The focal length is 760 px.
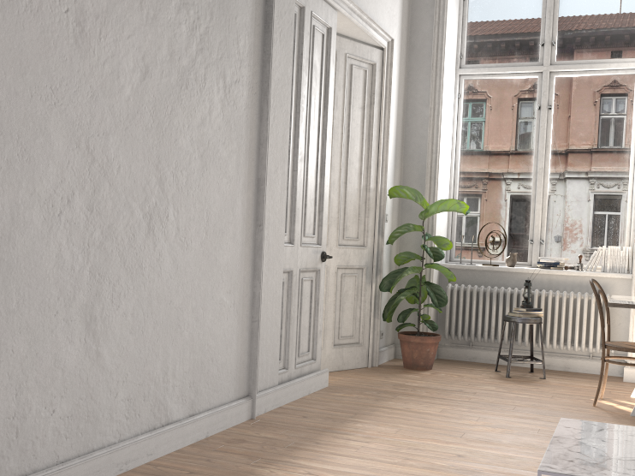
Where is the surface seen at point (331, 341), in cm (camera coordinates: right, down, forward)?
(12, 87, 638)

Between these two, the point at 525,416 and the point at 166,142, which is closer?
the point at 166,142

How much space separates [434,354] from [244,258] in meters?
2.80

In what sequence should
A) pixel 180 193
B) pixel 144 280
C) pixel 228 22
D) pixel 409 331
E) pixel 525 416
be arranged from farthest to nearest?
pixel 409 331, pixel 525 416, pixel 228 22, pixel 180 193, pixel 144 280

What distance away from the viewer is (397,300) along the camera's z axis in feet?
22.1

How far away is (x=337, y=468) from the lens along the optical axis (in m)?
3.63

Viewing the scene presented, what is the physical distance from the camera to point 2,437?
283 cm

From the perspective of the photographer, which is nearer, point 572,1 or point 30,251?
point 30,251

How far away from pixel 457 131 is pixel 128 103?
4807mm

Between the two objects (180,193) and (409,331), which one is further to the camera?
(409,331)

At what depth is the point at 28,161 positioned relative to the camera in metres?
2.91

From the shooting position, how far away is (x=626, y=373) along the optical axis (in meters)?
6.51

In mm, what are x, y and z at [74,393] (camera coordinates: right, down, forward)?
(-1011, 649, 3179)

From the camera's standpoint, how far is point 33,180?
9.63 ft

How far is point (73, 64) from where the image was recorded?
10.2 feet

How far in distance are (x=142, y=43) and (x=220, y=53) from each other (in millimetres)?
697

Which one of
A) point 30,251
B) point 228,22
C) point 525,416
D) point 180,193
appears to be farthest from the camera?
point 525,416

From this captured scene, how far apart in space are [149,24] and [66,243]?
113cm

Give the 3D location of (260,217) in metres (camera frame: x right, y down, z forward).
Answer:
(-0.34, -0.12, 4.60)

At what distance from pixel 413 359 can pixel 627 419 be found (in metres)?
2.08

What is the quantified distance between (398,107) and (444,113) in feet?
1.61

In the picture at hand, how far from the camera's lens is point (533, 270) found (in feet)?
23.2

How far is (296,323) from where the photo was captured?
5270 mm
